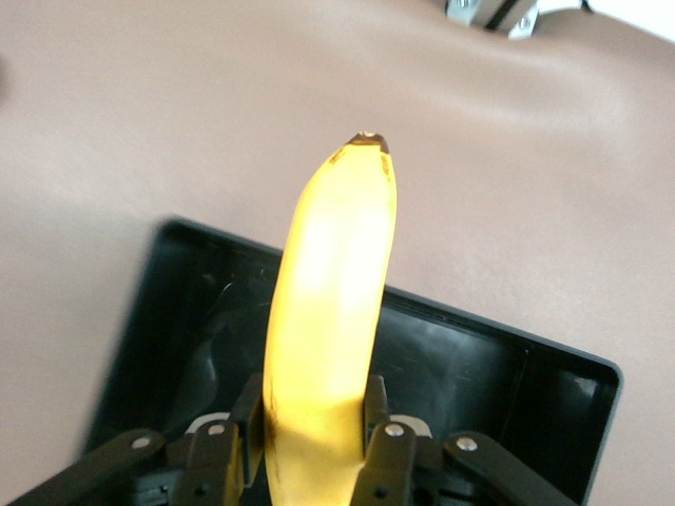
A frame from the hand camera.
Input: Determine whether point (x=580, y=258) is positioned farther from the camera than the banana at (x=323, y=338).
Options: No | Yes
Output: Yes
